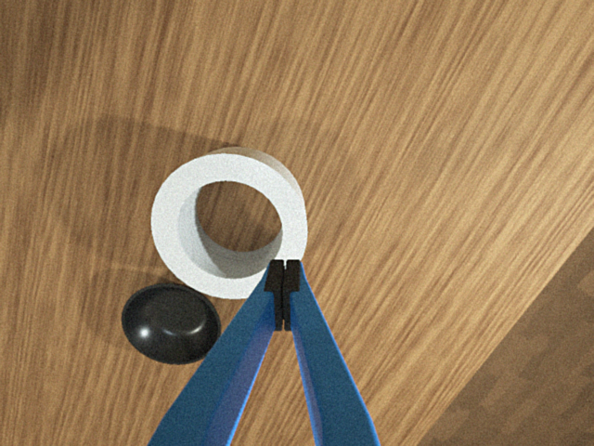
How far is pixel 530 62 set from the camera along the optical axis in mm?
221

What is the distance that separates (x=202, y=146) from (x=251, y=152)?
4.8 centimetres

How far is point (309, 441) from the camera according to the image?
1.173 ft

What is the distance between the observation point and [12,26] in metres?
0.208

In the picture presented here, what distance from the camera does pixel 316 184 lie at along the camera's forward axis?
9.85 inches

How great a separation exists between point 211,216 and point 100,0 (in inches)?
6.65

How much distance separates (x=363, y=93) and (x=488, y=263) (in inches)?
7.70

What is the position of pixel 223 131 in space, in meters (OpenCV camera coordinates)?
(-0.058, -0.072, 0.235)

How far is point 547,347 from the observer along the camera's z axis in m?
1.101

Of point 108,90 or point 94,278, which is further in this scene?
point 94,278

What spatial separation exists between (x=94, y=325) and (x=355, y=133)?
1.015 ft

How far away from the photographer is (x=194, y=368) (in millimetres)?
316

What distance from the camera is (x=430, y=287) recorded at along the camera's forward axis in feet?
0.940

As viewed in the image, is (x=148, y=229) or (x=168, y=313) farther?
(x=168, y=313)

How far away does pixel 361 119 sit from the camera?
0.233 meters

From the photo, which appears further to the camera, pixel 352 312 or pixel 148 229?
pixel 352 312

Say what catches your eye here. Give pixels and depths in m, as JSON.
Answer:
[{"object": "bowl", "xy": [171, 323], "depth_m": 0.291}]

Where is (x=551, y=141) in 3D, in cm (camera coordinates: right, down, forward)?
(20.8, -6.6, 24.1)
